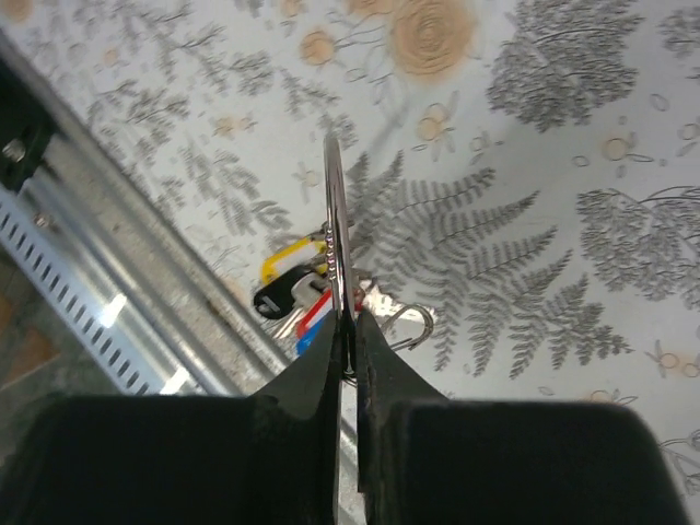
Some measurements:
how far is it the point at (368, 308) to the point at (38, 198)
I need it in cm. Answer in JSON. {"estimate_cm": 26.6}
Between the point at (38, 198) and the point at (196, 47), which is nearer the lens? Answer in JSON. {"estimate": "point at (196, 47)"}
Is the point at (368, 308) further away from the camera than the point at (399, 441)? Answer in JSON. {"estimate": true}
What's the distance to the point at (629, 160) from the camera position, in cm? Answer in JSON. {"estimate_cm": 17.9}
